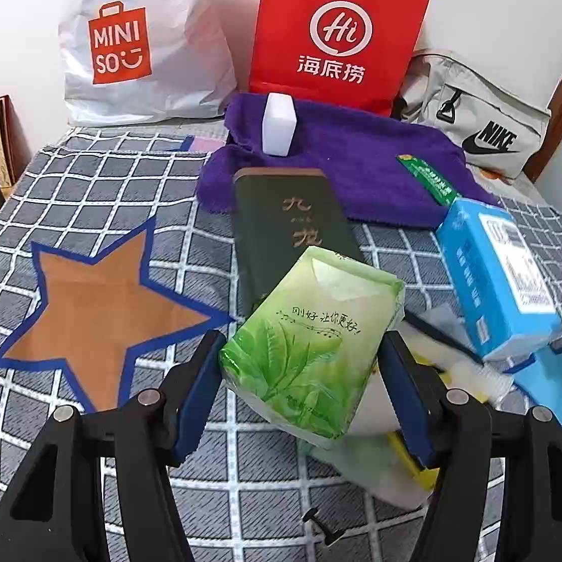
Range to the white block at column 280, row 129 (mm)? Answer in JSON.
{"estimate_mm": 322}
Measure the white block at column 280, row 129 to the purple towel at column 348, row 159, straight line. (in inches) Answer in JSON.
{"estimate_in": 4.2}
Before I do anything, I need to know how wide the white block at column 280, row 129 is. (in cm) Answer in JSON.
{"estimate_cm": 3.8}
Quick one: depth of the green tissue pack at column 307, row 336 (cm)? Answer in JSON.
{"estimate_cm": 10.7}
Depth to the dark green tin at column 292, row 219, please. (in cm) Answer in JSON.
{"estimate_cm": 20.8}
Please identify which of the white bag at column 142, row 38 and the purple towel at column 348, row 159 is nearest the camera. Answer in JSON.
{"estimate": "white bag"}
